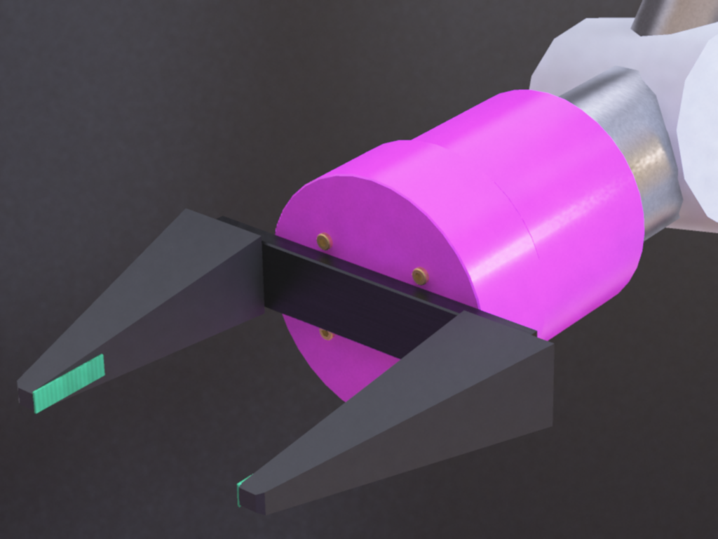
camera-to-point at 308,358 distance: 0.68 meters
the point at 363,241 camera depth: 0.64 meters
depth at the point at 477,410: 0.60 meters
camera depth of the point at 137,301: 0.64 meters
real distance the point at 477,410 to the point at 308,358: 0.09 meters
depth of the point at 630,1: 1.03 meters
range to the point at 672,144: 0.71 meters
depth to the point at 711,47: 0.71 meters
